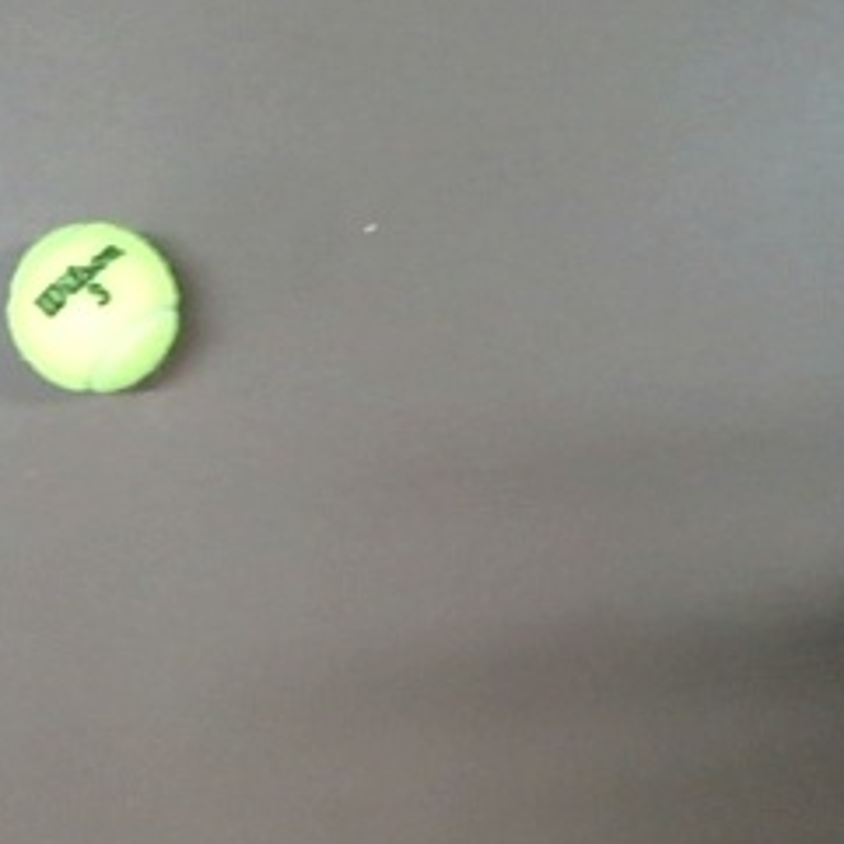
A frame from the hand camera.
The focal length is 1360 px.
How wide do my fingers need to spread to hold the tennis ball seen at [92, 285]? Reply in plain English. Somewhere near 2.6 in.
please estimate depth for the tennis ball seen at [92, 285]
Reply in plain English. Approximately 21.0 in.
